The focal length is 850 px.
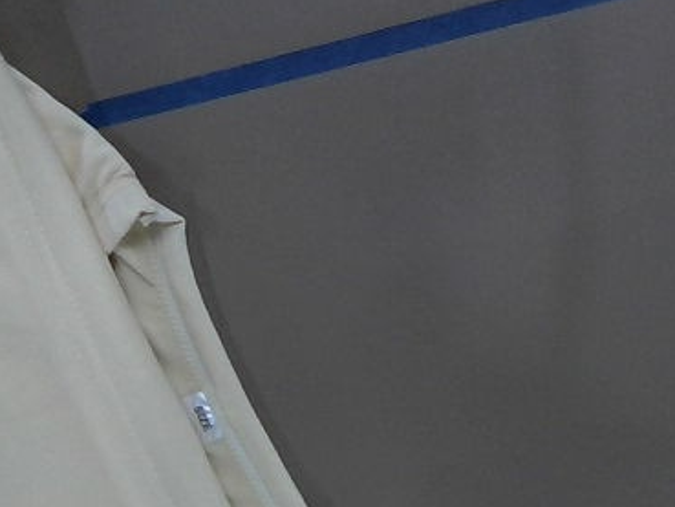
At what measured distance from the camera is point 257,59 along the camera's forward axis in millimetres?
314

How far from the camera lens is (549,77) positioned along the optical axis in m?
0.300

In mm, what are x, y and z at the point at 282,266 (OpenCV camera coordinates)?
(-21, 5, 323)

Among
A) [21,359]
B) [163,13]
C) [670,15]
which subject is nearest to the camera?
[670,15]

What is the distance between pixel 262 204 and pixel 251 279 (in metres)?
0.029

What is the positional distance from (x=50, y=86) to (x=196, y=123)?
6.0 centimetres

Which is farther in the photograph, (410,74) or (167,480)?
(167,480)

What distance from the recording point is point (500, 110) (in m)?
0.304

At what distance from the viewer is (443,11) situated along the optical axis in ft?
0.991

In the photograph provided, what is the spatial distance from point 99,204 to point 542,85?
0.169 metres

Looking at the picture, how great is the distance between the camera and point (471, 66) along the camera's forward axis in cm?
30.3

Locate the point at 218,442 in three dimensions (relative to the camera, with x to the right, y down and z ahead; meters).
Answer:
(-0.045, 0.072, 0.327)

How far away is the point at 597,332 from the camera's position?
1.010ft

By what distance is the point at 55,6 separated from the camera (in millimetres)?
327

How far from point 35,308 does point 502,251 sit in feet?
0.592

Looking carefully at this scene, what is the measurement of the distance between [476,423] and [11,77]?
0.711ft

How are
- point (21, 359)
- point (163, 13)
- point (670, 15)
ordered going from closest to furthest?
point (670, 15) < point (163, 13) < point (21, 359)

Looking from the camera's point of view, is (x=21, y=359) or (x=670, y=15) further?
(x=21, y=359)

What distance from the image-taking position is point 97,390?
0.336m

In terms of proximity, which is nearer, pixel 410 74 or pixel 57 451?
pixel 410 74

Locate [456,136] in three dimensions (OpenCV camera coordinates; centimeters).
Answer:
(4.4, -4.3, 30.7)

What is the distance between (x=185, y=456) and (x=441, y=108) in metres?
0.164

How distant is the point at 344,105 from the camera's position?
0.311 metres
